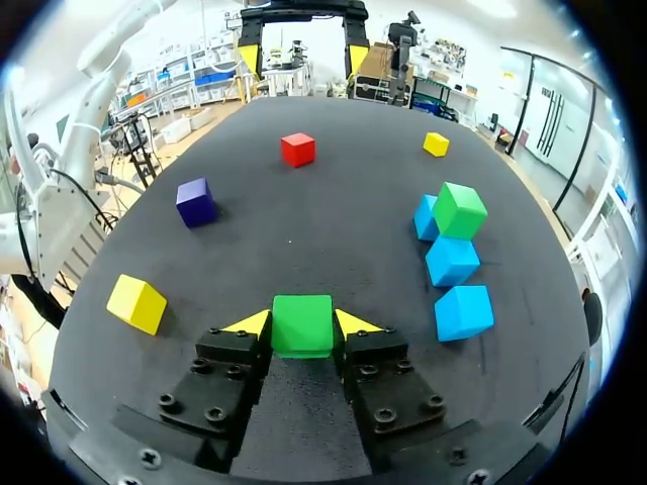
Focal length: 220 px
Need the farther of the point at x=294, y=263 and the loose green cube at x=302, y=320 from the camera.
the point at x=294, y=263
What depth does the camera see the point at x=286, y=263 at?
0.156 m
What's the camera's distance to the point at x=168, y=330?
0.114 m
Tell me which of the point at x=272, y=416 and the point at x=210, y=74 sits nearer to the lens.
the point at x=272, y=416
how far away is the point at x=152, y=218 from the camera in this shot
0.189 m
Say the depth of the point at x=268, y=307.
0.133 m
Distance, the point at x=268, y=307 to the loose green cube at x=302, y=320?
0.043 m
